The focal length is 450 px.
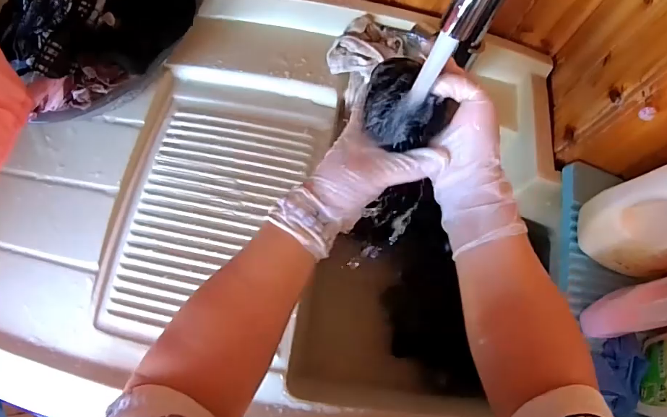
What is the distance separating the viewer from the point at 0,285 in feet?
1.511

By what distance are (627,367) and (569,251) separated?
170 millimetres

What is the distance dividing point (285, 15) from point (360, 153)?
33.8cm

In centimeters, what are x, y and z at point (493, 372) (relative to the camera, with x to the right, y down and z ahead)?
(13.0, 13.2, 32.8)

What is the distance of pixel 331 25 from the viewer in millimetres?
608

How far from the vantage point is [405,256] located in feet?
2.188

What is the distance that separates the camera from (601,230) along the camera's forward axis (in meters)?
0.450

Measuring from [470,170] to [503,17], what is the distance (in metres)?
0.395

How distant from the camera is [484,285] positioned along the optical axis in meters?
0.343

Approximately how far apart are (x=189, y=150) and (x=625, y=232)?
0.538m

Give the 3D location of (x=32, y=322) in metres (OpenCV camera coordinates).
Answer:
(-0.379, 0.131, 0.448)

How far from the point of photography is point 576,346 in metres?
0.292

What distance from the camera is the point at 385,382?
62.4cm

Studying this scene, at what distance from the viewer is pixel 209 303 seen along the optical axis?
12.83 inches

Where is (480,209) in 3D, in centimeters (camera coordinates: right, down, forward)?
(11.9, 0.0, 34.9)

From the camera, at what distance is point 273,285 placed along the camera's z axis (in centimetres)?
33.8
